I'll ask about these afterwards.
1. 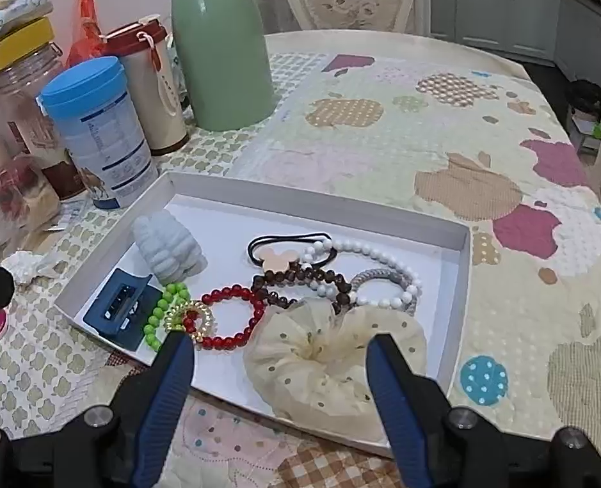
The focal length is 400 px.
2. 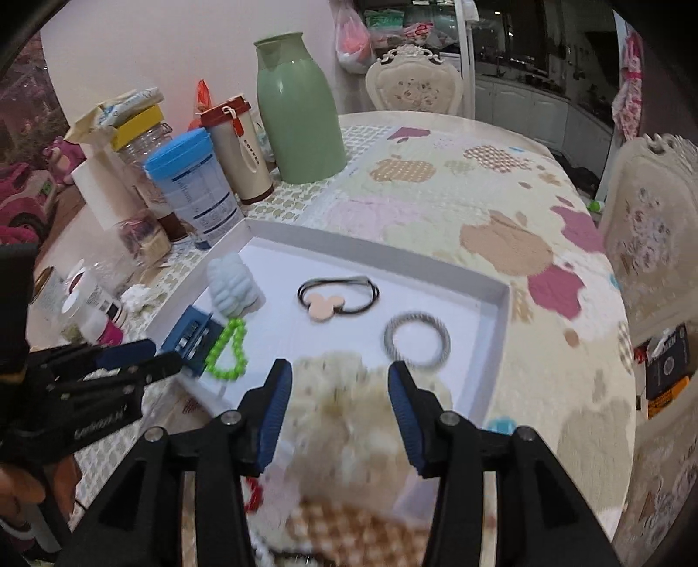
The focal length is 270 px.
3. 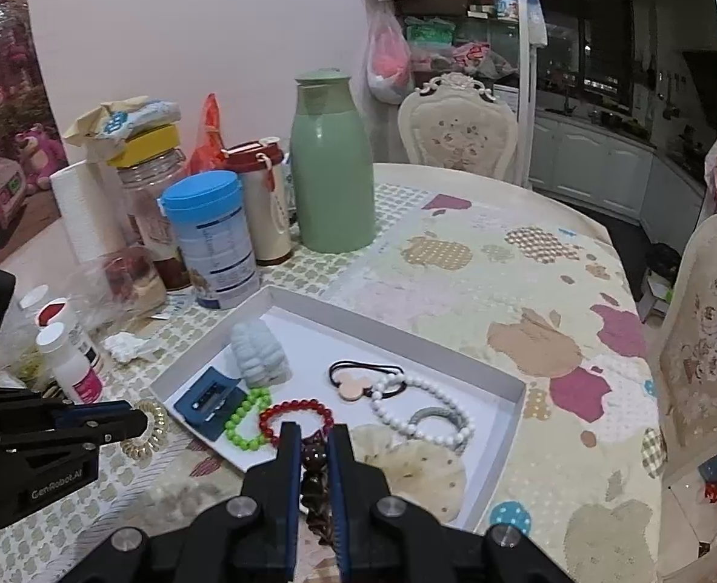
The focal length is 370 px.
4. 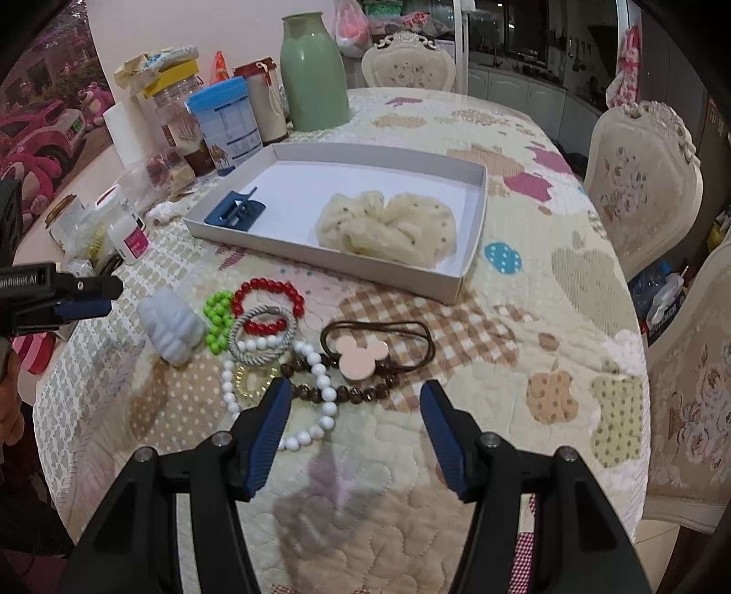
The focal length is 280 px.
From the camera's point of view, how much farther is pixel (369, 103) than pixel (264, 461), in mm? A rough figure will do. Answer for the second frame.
1089mm
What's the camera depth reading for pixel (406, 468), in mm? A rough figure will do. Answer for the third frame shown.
271mm
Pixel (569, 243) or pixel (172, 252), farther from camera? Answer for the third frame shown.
Pixel (569, 243)
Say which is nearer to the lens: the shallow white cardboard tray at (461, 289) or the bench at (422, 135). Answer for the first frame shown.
The shallow white cardboard tray
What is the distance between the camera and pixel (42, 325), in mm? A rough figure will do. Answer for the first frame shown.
334mm
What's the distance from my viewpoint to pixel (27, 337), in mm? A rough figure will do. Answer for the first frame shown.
324mm
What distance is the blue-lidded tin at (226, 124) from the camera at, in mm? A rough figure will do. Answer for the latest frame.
346mm
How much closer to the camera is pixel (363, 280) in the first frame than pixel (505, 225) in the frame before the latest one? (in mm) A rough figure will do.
345mm
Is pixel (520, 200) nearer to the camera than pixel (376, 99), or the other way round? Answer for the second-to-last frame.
Pixel (520, 200)
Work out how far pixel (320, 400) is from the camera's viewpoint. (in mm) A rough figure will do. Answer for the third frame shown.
362mm
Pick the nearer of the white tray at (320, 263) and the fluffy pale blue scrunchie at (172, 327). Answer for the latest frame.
The fluffy pale blue scrunchie
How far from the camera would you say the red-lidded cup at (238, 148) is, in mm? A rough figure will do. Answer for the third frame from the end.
345mm
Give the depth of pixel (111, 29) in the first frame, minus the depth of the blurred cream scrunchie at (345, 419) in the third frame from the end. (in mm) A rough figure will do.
491mm
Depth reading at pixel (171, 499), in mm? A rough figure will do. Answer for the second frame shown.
48mm
